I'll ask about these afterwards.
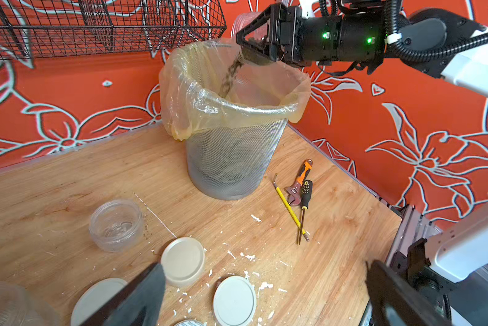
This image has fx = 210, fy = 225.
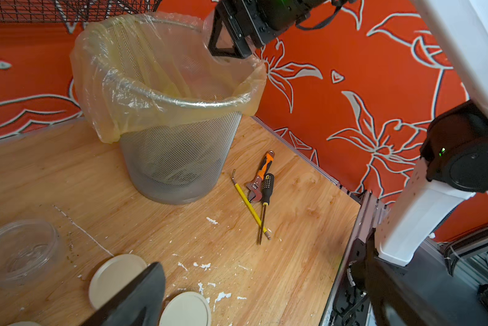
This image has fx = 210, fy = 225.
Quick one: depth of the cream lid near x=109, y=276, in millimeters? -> ~339 mm
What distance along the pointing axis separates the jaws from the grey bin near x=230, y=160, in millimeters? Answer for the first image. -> ~337 mm
